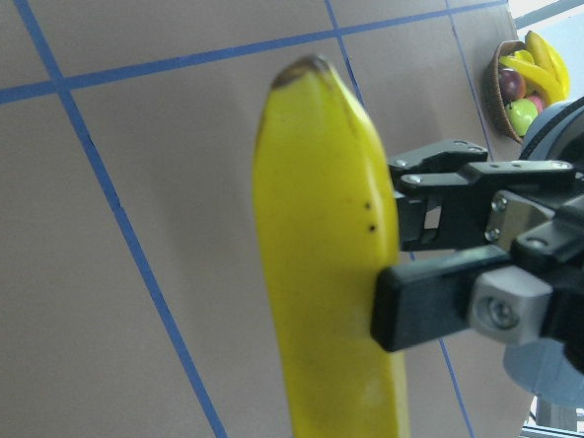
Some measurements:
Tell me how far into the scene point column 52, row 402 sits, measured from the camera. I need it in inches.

12.8

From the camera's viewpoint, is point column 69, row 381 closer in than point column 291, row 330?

no

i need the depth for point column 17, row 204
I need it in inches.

12.9

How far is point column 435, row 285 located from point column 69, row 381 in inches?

12.5

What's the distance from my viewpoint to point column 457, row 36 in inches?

36.0

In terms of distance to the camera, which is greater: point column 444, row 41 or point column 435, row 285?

point column 444, row 41

